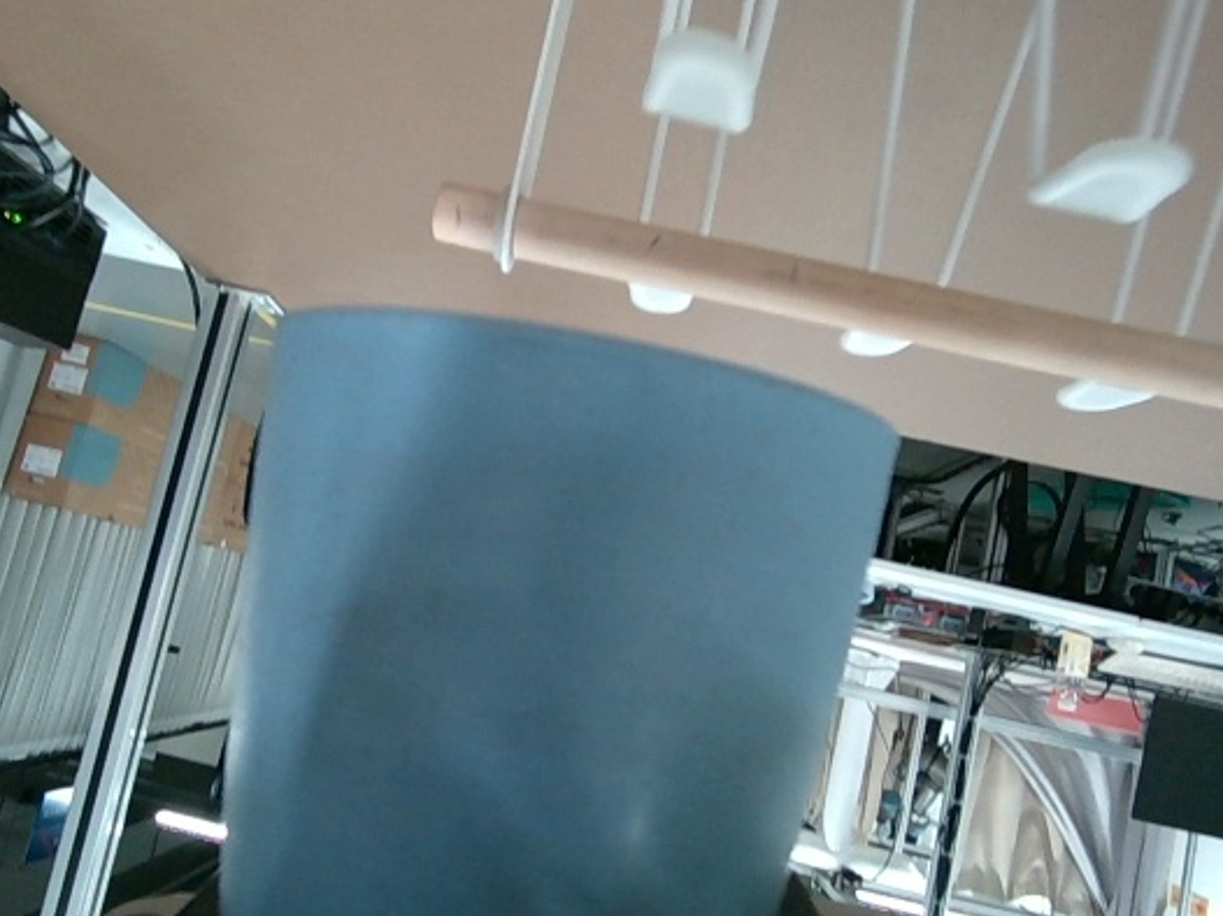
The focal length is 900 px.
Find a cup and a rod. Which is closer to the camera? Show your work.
Cup: at (531, 684), depth ≈ 8.5 cm
Rod: at (866, 308), depth ≈ 20.3 cm
Compare the depths: 8.5 < 20.3
Closer to the camera: cup
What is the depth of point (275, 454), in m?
0.096
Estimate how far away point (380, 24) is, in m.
0.428
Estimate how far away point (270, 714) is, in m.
0.095
